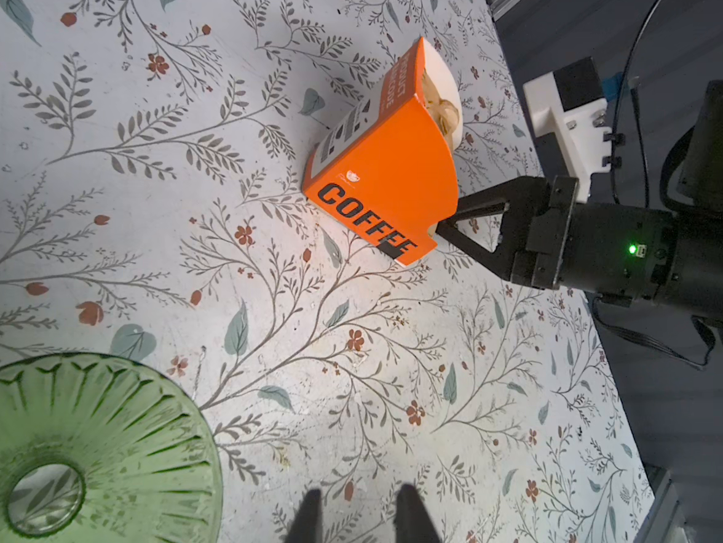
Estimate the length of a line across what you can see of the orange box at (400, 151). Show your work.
Real span ≈ 9.1 cm
Endpoints: (354, 107), (456, 203)
Span in the image = √((456 − 354)² + (203 − 107)²) = 140 px
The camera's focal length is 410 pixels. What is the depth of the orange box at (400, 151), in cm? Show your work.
Distance = focal length × real span ÷ span in the image = 410 × 9.1 ÷ 140 = 26.6 cm
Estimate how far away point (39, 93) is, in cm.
21.8
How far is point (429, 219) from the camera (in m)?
0.303
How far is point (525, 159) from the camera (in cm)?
56.4
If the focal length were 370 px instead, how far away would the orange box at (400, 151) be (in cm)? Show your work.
Distance = focal length × real span ÷ span in the image = 370 × 9.1 ÷ 140 = 24.1 cm
